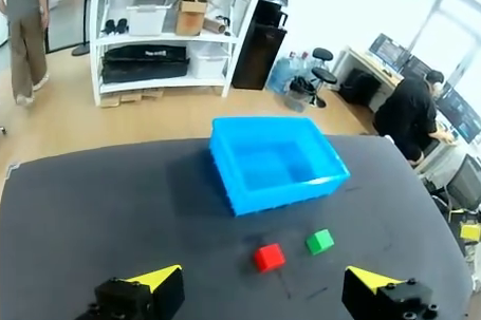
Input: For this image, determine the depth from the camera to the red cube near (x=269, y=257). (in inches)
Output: The camera is 11.8 in from the red cube near (x=269, y=257).
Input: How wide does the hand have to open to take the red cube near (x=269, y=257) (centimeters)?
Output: My estimate is 4.1 cm.
